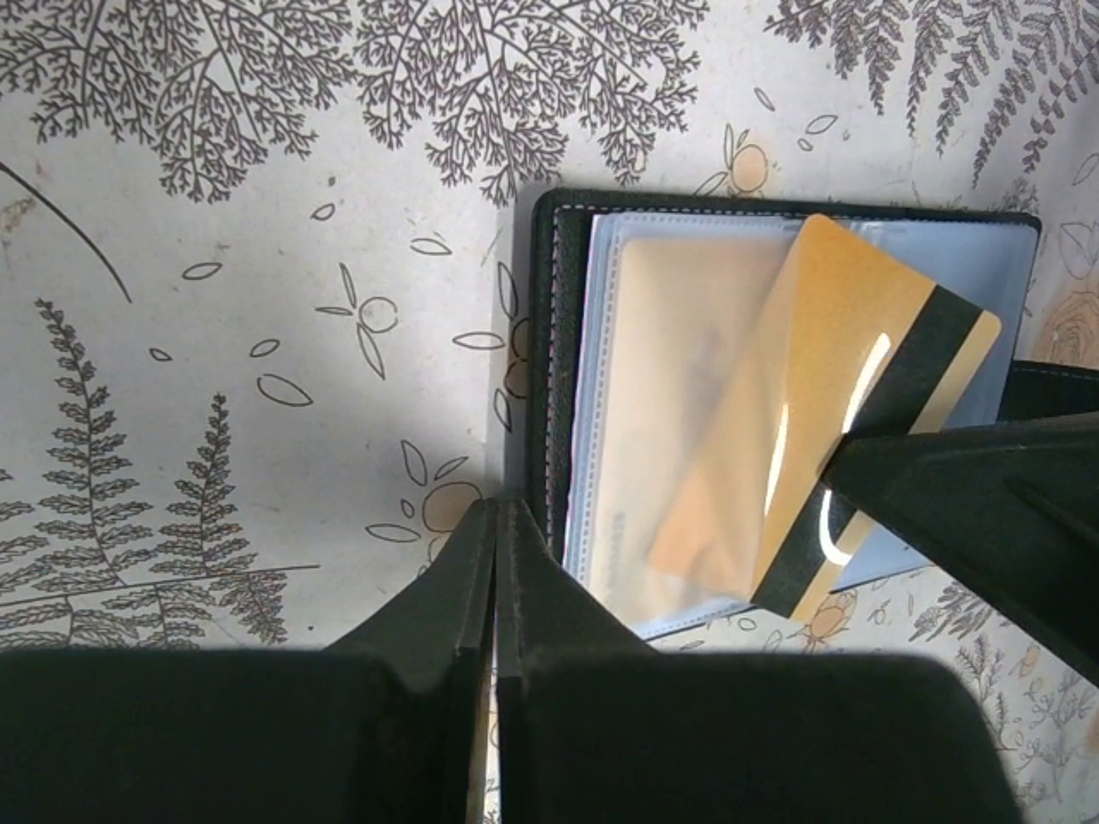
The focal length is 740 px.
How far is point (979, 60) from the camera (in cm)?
17.7
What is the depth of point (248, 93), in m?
0.11
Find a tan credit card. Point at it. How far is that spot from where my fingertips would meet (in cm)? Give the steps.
Where the fingertips would meet: at (498, 513), depth ≈ 14.9 cm
Tan credit card: at (881, 347), depth ≈ 16.5 cm
Forward = object depth − fingertip depth = 16.5 − 14.9 = 1.6 cm
Right of the fingertips ≈ 8.6 cm
Down from the fingertips ≈ -3.5 cm
Total distance = √(forward² + right² + down²) = √(1.6² + 8.6² + (-3.5)²) = 9.4 cm
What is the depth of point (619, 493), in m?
0.15
